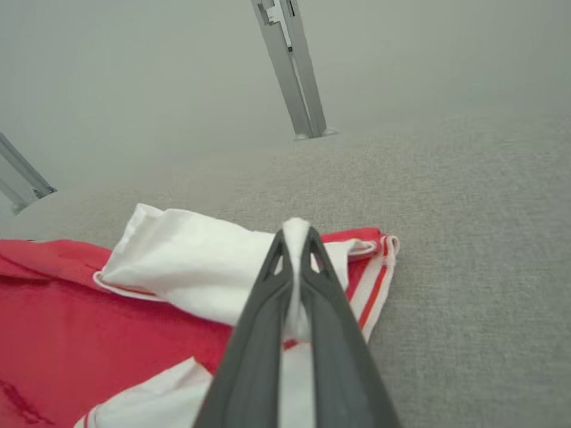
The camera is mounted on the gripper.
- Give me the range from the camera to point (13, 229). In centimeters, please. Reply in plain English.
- Point (13, 229) sits 46.3 centimeters from the camera.
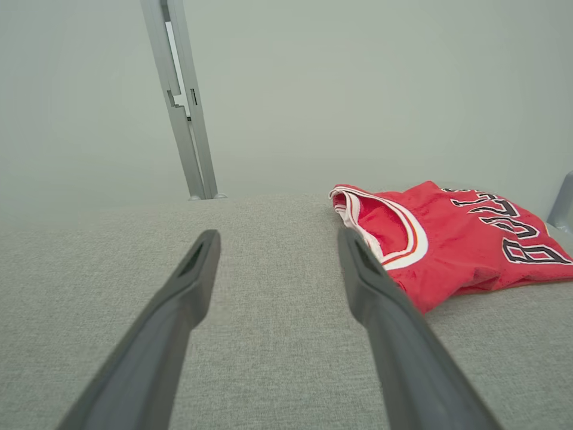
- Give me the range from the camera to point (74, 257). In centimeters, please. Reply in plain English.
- Point (74, 257) sits 32.9 centimeters from the camera.
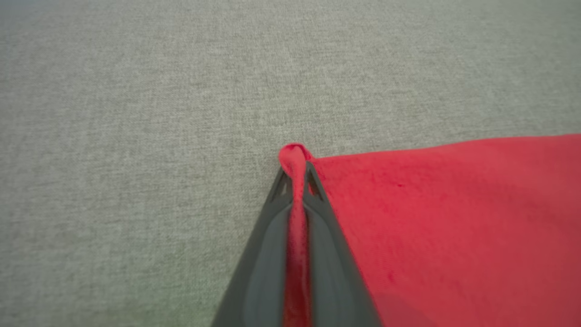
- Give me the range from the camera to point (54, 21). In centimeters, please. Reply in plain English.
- Point (54, 21) sits 13.5 centimeters from the camera.
